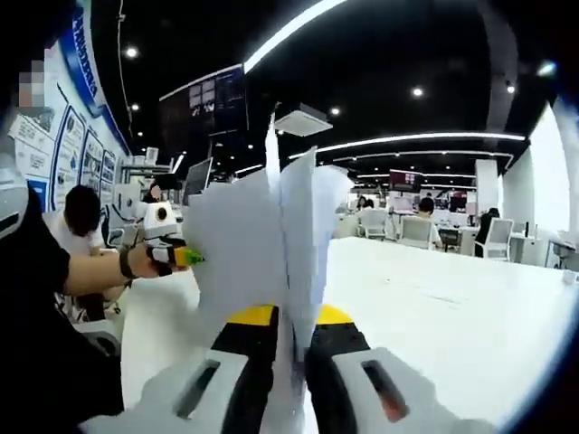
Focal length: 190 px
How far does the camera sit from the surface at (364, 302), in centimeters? 35.6
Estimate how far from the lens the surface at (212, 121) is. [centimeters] 76.9
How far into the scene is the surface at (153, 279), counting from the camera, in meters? 0.377
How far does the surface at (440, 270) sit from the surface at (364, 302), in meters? 0.392
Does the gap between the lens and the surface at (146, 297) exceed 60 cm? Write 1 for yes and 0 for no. 0
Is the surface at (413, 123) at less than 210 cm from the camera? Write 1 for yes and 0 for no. 0
